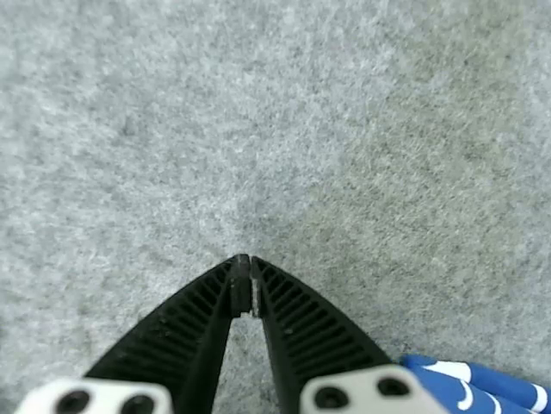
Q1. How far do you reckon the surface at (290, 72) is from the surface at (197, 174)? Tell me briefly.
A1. Estimated: 1.7 inches.

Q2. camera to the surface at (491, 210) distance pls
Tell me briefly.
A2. 5.6 inches from the camera.

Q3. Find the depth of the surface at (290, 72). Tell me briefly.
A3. Maybe 4.9 inches.

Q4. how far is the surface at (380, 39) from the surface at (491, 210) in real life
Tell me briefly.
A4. roughly 2.9 inches

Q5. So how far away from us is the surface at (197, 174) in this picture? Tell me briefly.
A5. It's roughly 5.0 inches from the lens.

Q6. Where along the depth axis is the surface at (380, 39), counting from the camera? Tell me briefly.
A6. That's 5.0 inches.

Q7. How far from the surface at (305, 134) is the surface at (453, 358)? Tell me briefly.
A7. Close to 4.1 inches.

